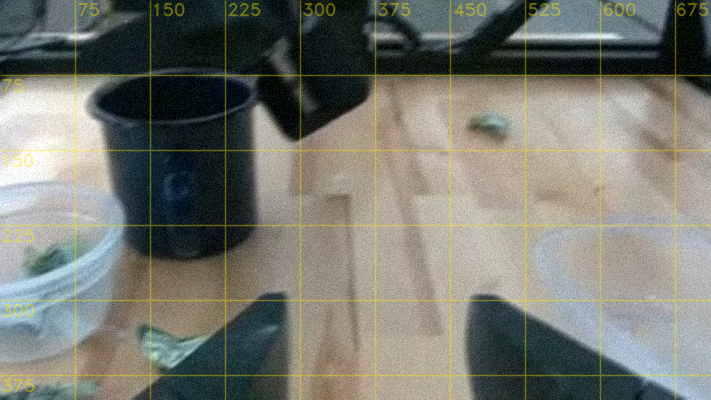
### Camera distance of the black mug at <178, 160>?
Around 38.5 cm

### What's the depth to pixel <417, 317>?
Around 37.6 cm

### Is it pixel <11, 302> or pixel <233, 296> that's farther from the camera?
Pixel <233, 296>

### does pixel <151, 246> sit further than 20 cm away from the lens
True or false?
True

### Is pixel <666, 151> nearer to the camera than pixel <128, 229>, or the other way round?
Pixel <128, 229>

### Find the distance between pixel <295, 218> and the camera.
Around 46.2 cm

